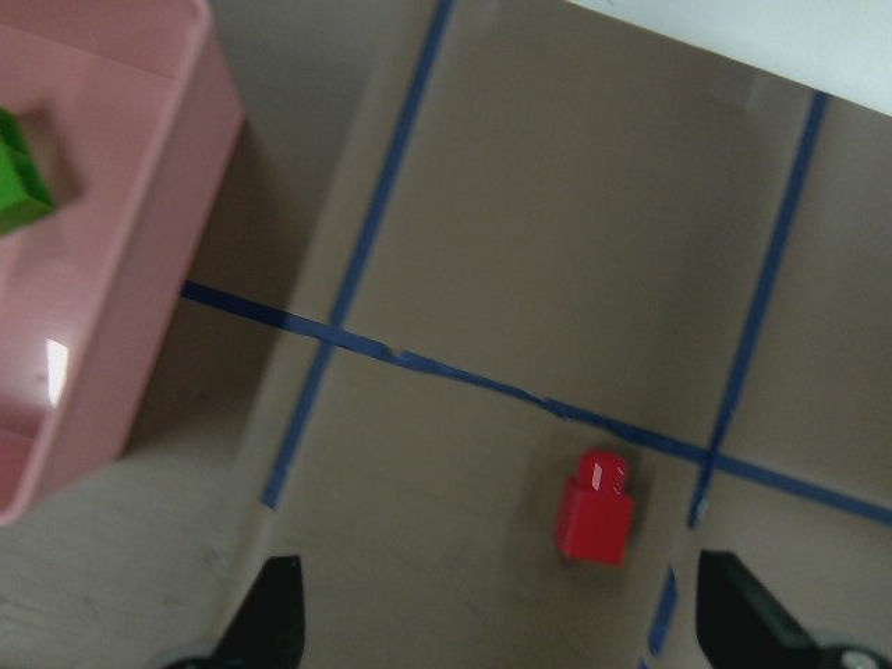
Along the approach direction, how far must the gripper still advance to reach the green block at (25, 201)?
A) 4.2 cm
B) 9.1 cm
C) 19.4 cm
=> C
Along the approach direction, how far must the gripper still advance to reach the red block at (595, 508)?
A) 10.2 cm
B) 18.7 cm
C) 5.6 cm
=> B
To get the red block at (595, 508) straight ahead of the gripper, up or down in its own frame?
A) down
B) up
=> A
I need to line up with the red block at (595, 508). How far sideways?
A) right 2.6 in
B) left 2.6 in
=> A
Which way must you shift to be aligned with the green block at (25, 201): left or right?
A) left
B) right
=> A
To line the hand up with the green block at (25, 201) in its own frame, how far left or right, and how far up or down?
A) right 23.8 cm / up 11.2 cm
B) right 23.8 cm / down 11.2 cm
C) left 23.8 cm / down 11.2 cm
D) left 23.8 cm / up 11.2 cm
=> D
